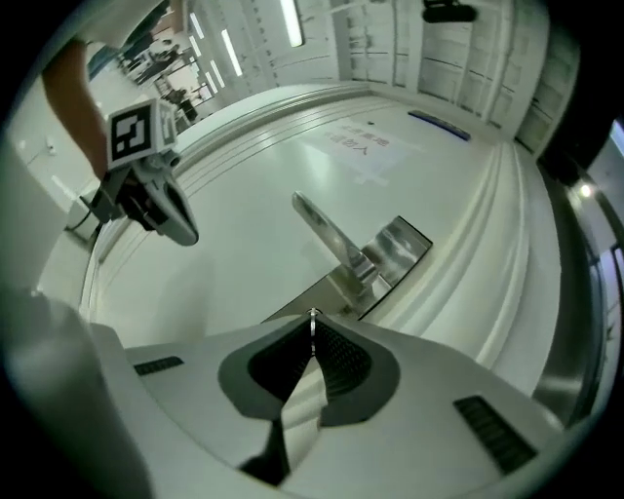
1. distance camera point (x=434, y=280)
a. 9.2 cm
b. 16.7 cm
b
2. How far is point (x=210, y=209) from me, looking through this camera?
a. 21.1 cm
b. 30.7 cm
b
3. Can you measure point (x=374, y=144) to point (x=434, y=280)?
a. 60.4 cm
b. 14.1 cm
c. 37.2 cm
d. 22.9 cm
c
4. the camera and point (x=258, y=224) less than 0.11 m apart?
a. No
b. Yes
a
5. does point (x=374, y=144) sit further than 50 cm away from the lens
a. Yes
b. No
b
